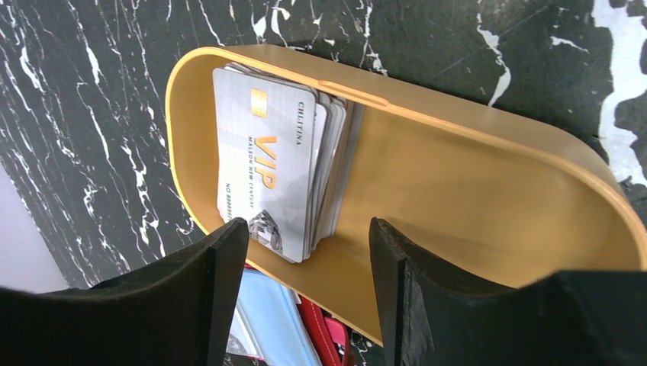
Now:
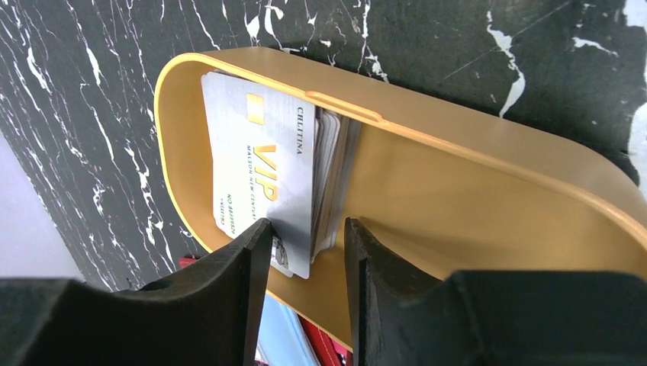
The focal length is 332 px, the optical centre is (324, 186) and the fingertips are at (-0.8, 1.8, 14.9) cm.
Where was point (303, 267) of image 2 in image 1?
[298, 252]
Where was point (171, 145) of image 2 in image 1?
[179, 138]
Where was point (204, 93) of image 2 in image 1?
[214, 86]
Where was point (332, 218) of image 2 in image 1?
[332, 207]
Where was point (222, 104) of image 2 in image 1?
[228, 98]
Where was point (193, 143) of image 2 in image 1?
[200, 136]
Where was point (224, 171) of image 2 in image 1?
[228, 162]
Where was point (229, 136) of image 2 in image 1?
[233, 128]
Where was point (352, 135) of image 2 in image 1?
[354, 125]
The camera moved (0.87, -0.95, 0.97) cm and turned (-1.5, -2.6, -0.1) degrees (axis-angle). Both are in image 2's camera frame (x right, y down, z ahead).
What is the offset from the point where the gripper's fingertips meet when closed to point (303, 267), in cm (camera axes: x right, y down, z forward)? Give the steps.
Same point in image 1: (298, 252)
Lens distortion: small
Without the rotation = (298, 252) rotated by (1.5, 2.6, 0.1) degrees = (313, 243)
Shift in y = 243 - 267 = -24 px
Pixels from centre = 243 - 186 = 57 px
Depth = (focal length * move down - pixels from centre * move ahead) / shift = (332 * (-0.95) - 57 * 0.97) / (-24) = (-315.4 - 55.29) / (-24) = -370.69 / (-24) = 15.4 cm
Right of the camera = (x - centre x) * depth / focal length = (303 - 324) * 15.4 / 332 = -1.0 cm
Down from the camera = (y - centre y) * depth / focal length = (267 - 186) * 15.4 / 332 = 3.8 cm
From the fingertips = (right, down, depth) - fingertips = (-1.0, 3.8, 15.4) - (-0.8, 1.8, 14.9) = (-0.2, 2.0, 0.5) cm
If I closed now, would that point be between the fingertips? maybe
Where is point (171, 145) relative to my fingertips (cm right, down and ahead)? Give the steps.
Same point in image 1: (179, 138)
Lens distortion: small
Without the rotation = (179, 138) rotated by (1.5, 2.6, 0.1) degrees = (196, 130)
Shift in x = 196 - 171 = 25 px
Pixels from centre = 196 - 324 = -128 px
Depth = (focal length * move right - pixels from centre * move ahead) / shift = (332 * 0.87 - (-128) * 0.97) / 25 = (288.84 - (-124.16)) / 25 = 413 / 25 = 16.5 cm
Right of the camera = (x - centre x) * depth / focal length = (171 - 324) * 16.5 / 332 = -7.6 cm
Down from the camera = (y - centre y) * depth / focal length = (145 - 186) * 16.5 / 332 = -2.0 cm
From the fingertips = (right, down, depth) - fingertips = (-7.6, -2.0, 16.5) - (-0.8, 1.8, 14.9) = (-6.8, -3.8, 1.6) cm
If I closed now, would that point be between the fingertips? no
